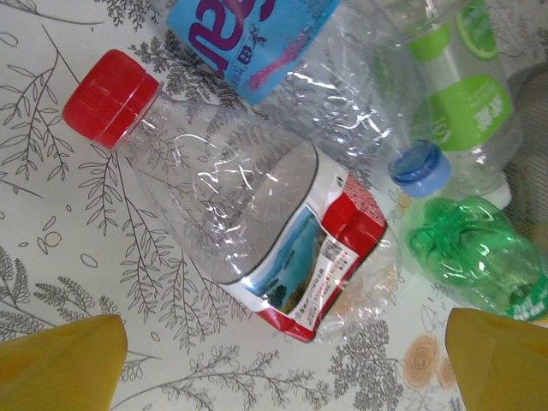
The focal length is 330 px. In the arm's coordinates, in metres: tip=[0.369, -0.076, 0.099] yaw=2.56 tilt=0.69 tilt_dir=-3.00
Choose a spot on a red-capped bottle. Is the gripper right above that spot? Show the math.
Red-capped bottle: pixel (248, 231)
Going straight down, the gripper lands at: (192, 273)
Error right in the picture ≈ 0.016 m
Error up in the picture ≈ 0.023 m
Picture right, in the arm's axes = (cos(yaw), sin(yaw)) = (cos(2.56), sin(2.56)) = (-0.836, 0.549)
Picture up, in the arm's axes = (-sin(yaw), cos(yaw)) = (-0.549, -0.836)
Move = error right · picture right + error up · picture up = 0.016 · (-0.836, 0.549) + 0.023 · (-0.549, -0.836) = (-0.026, -0.010) m
New position = tip + move = (0.369, -0.076) + (-0.026, -0.010) = (0.343, -0.086) m
Distance to move = √((-0.026)² + (-0.010)²) = 0.028 m
Lined up (within 0.02 m)? 0.028 ≥ 0.02, so no
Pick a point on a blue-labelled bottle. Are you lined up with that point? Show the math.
Blue-labelled bottle: pixel (258, 34)
Going straight down, the gripper lands at: (192, 273)
Error right in the picture ≈ 0.012 m
Error up in the picture ≈ 0.100 m
Picture right, in the arm's axes = (cos(yaw), sin(yaw)) = (cos(2.56), sin(2.56)) = (-0.836, 0.549)
Picture up, in the arm's axes = (-sin(yaw), cos(yaw)) = (-0.549, -0.836)
Move = error right · picture right + error up · picture up = 0.012 · (-0.836, 0.549) + 0.100 · (-0.549, -0.836) = (-0.065, -0.077) m
New position = tip + move = (0.369, -0.076) + (-0.065, -0.077) = (0.304, -0.153) m
Distance to move = √((-0.065)² + (-0.077)²) = 0.101 m
Lined up (within 0.02 m)? 0.101 ≥ 0.02, so no
